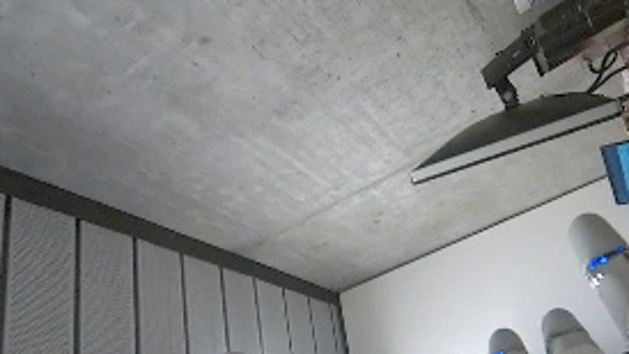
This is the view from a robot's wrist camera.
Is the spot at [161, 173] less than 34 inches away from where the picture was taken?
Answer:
Nope.
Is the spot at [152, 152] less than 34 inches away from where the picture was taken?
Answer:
Nope.
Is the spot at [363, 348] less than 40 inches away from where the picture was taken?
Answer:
Nope.
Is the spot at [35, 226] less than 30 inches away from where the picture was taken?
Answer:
Nope.
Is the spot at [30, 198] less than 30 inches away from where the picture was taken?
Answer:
Nope.
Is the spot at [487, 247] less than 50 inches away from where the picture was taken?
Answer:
Nope.
